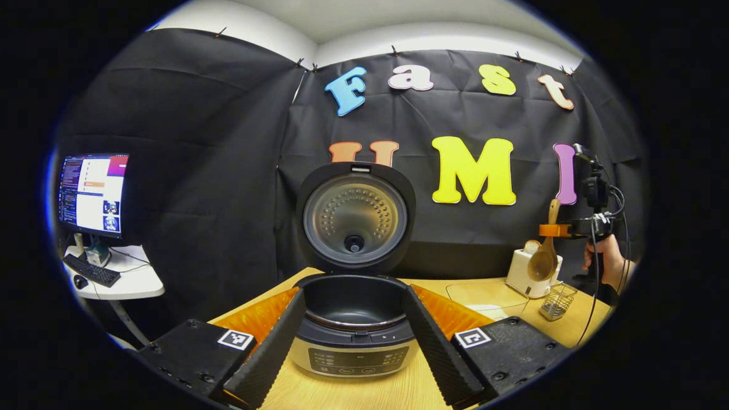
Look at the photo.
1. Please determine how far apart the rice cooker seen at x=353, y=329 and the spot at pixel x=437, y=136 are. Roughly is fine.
Around 746 mm.
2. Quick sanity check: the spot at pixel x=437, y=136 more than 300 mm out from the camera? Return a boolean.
true
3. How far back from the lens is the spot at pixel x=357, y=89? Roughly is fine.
851 mm or so.
